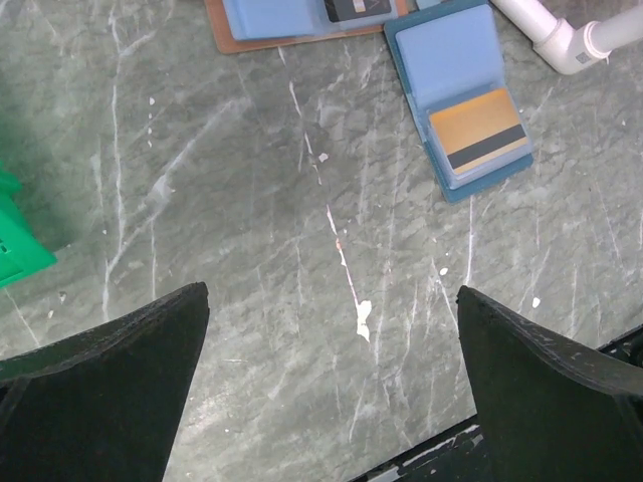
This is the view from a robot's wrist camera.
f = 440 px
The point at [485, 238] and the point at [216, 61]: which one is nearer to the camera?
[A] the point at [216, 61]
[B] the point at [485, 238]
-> [A]
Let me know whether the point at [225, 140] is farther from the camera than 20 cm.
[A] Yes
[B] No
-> [A]
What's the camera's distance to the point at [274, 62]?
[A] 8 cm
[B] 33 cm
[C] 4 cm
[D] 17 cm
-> [B]
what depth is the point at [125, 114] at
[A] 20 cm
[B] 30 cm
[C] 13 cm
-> [B]
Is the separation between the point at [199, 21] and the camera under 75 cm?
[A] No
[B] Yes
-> [B]
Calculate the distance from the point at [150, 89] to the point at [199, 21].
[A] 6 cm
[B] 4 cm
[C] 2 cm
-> [A]
